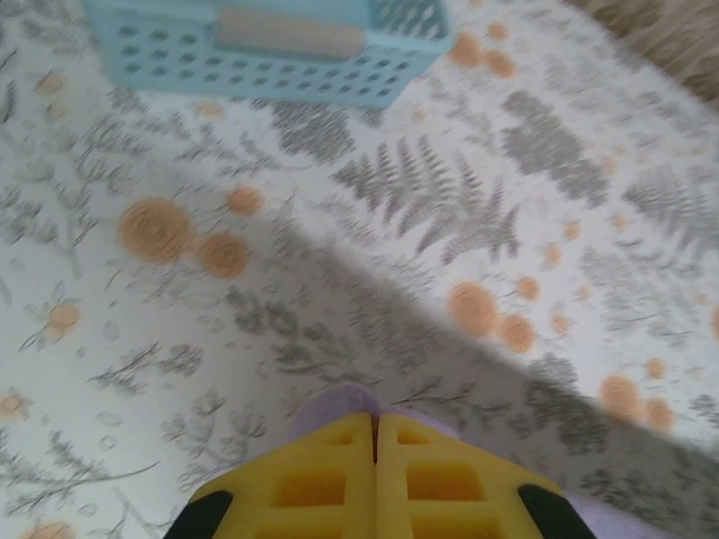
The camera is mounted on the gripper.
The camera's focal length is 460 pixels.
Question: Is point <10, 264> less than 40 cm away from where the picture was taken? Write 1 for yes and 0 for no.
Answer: 1

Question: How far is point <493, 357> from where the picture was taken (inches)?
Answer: 12.8 in

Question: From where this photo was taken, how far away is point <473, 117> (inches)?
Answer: 15.2 in

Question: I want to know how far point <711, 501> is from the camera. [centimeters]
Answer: 36.1 cm

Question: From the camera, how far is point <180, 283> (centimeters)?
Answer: 26.6 cm

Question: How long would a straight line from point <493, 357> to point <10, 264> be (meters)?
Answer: 0.298 m

